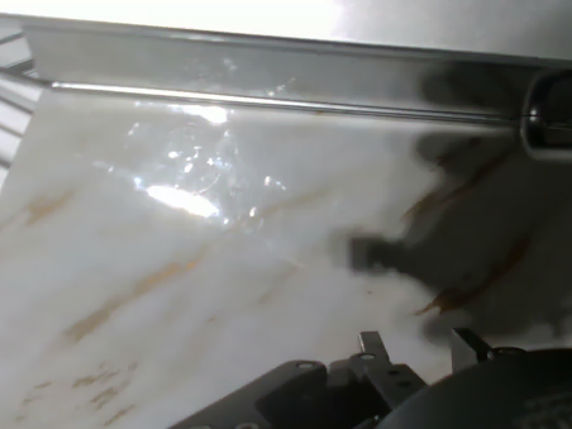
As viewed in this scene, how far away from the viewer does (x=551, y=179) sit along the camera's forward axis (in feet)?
1.48

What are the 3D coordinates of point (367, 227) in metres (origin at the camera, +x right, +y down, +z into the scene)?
(0.065, 0.010, 0.454)

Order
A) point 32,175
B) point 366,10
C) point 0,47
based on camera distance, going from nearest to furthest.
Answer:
point 366,10
point 0,47
point 32,175

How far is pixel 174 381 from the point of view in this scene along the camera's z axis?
0.46m

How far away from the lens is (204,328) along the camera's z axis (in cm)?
46.1

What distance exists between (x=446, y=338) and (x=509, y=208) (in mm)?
118

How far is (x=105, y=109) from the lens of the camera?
446 mm

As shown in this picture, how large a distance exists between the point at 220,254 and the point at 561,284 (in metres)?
0.28

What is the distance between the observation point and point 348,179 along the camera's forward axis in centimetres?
45.1

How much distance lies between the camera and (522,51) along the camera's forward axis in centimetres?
17.2

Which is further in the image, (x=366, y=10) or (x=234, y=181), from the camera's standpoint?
(x=234, y=181)

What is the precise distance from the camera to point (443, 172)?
45.0cm

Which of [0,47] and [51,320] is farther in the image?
[51,320]

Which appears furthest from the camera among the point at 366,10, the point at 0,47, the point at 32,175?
the point at 32,175

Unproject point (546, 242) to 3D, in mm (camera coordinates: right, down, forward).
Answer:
(211, 23, 455)

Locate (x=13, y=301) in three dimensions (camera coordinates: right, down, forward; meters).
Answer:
(-0.211, 0.068, 0.459)

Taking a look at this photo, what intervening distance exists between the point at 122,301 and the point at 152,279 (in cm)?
3.0

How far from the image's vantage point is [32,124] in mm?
448

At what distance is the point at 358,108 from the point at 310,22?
27.6cm

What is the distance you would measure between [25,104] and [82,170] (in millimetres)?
64

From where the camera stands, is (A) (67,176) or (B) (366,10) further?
(A) (67,176)

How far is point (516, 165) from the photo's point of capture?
1.476 feet

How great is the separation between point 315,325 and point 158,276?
0.428 ft
